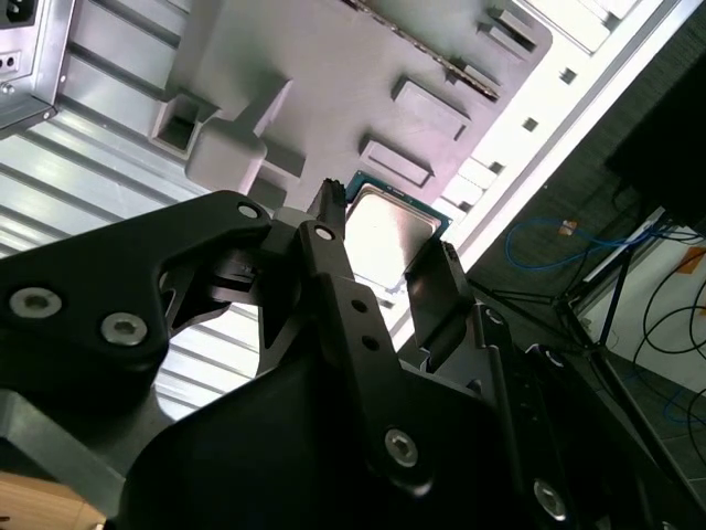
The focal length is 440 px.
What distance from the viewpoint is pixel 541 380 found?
0.366 ft

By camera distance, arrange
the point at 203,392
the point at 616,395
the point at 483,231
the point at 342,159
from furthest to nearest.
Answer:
1. the point at 616,395
2. the point at 203,392
3. the point at 483,231
4. the point at 342,159

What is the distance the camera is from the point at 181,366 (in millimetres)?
468

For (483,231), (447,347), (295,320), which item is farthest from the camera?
(483,231)

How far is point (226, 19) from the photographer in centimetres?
28.5

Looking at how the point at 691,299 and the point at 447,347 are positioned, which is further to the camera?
the point at 691,299

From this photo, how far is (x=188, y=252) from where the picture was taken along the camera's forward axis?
8.6cm

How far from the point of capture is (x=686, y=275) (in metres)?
1.258

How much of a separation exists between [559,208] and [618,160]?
19.5 centimetres

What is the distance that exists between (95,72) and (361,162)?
201 millimetres

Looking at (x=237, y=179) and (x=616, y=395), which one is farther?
(x=616, y=395)

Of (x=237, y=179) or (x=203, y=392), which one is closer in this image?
(x=237, y=179)

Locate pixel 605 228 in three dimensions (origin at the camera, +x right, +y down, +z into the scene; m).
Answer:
(0.775, -0.106, 1.328)

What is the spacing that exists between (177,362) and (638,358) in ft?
5.010

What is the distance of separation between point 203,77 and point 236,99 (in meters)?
0.026

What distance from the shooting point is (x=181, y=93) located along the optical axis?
1.015ft

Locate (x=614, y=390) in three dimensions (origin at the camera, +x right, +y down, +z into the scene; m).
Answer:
(0.643, 0.312, 1.057)

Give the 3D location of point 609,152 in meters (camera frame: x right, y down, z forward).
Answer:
(0.714, -0.304, 1.200)

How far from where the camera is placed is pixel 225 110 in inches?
12.45

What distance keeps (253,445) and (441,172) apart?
0.307 meters

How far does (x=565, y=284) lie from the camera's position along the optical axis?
1.441 m

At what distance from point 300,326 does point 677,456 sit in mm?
2444

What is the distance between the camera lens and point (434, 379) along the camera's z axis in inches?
3.54
